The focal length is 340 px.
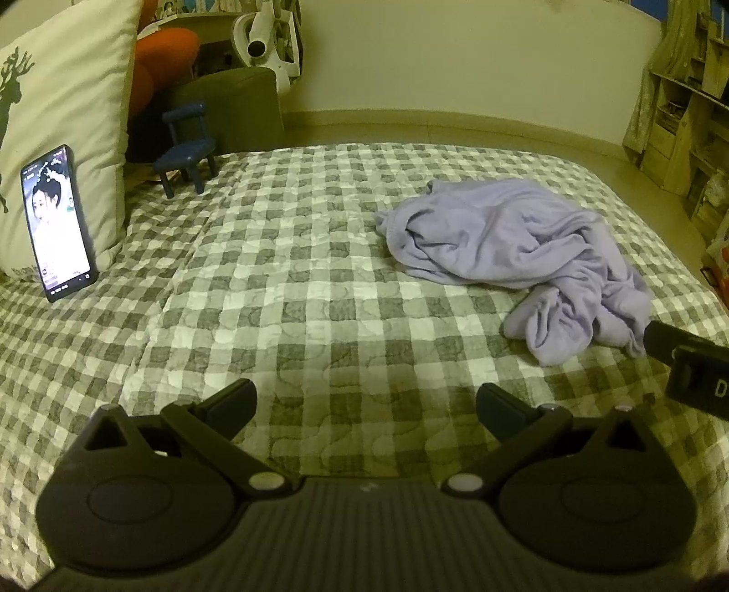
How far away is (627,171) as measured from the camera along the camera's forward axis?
4.589 ft

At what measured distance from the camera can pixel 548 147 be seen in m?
1.50

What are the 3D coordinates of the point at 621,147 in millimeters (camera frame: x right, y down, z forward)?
(1575, -948, 1476)

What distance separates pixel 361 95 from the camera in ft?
5.13

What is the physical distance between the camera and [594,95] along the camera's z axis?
4.321ft

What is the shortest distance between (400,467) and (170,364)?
0.458 feet

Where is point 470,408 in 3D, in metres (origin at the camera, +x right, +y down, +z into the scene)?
(0.051, 0.052, 0.153)

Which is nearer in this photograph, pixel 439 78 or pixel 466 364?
pixel 466 364

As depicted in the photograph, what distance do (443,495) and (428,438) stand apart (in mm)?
94

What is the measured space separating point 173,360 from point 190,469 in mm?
140

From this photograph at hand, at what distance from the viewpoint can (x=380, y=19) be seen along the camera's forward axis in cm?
124.5

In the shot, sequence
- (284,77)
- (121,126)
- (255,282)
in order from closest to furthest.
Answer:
(255,282) < (121,126) < (284,77)

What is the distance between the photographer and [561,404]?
0.15 meters

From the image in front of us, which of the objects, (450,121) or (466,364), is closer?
(466,364)

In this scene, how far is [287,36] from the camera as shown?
2.619 feet

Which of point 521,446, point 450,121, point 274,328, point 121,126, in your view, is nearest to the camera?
point 521,446

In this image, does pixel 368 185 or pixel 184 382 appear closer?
pixel 184 382

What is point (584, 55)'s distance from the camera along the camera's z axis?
1.17 meters

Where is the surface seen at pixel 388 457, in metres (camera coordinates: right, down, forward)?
(0.010, 0.069, 0.138)

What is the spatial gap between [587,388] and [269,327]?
18.7 centimetres

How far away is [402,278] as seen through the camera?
0.22m

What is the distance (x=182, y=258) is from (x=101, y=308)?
0.278ft

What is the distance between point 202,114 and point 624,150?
2243mm
